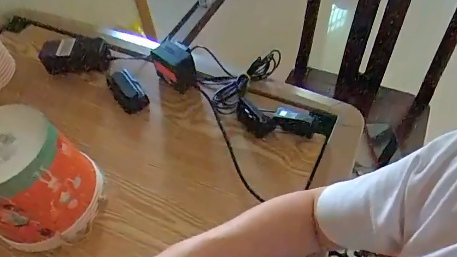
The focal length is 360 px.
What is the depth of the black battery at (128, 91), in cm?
70.6
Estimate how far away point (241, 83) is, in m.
0.675
